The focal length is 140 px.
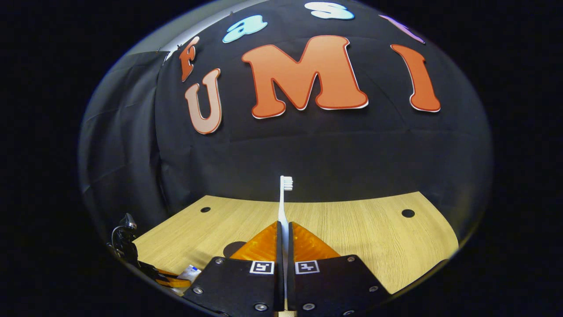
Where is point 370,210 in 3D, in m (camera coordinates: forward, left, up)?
(0.403, -0.311, -0.195)

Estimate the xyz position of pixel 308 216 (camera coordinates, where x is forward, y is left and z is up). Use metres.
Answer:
(0.448, -0.091, -0.214)

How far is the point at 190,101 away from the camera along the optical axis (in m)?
0.513

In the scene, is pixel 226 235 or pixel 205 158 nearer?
pixel 226 235

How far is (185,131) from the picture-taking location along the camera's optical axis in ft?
1.912

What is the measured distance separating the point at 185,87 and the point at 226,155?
19.06 inches

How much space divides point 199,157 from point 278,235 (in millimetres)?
659

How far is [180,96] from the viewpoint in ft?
1.691

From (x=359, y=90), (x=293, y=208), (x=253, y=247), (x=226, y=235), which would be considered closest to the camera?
(x=253, y=247)

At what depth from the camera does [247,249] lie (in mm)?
86

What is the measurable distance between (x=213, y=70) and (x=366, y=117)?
0.605 metres

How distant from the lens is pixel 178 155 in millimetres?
595

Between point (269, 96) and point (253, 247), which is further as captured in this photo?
point (269, 96)

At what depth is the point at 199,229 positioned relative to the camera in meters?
0.395

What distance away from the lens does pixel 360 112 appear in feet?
1.115

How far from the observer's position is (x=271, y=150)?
0.484 m

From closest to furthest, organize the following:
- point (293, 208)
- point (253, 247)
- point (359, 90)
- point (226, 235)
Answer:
point (253, 247), point (359, 90), point (226, 235), point (293, 208)

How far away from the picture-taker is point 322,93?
1.135ft

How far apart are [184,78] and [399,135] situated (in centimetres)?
99.8

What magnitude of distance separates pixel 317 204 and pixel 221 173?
1.458 feet

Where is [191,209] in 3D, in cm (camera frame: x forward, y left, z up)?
(53.6, 44.0, -25.6)

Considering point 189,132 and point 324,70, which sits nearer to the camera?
point 324,70

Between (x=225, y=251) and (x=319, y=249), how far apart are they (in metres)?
0.357
